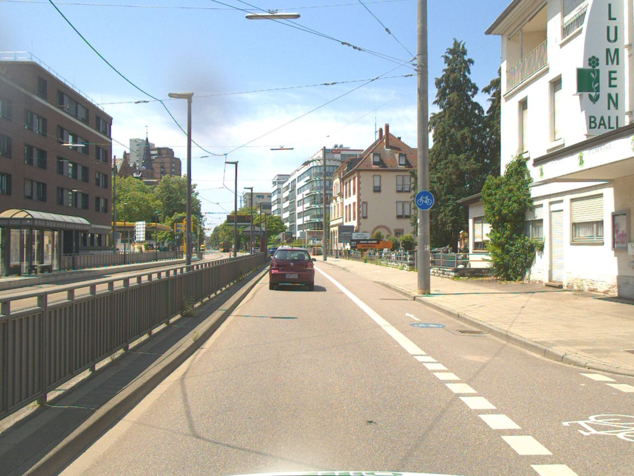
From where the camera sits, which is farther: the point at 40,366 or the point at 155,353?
the point at 155,353

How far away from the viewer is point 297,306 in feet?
55.9

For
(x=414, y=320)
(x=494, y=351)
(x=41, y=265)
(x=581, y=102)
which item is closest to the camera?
(x=494, y=351)

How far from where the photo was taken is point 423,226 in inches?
1790

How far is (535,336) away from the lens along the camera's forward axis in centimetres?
1087

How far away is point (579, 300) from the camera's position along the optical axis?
16894 mm

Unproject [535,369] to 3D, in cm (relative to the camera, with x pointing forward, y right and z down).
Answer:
(820, 280, 160)

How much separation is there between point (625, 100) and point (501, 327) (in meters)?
7.95

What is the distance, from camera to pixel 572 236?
2020cm

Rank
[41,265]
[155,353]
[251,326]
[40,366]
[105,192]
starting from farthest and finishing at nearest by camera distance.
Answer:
[105,192], [41,265], [251,326], [155,353], [40,366]

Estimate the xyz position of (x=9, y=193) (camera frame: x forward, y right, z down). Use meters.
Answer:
(52.68, -25.28, -3.48)

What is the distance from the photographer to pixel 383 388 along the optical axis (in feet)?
22.8

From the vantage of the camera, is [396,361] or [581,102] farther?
[581,102]

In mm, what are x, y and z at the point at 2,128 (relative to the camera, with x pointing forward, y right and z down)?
(50906, -25040, -8306)

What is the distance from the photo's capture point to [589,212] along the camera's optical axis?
19102 mm

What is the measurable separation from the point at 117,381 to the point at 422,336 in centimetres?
648

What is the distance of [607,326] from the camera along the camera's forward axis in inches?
467

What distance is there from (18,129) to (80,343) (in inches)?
2109

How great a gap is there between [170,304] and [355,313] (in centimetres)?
564

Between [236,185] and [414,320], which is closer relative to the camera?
[414,320]

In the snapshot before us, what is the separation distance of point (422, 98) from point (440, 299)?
20.2ft

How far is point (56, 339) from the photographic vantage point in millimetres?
5775

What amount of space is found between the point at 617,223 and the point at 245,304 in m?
10.3
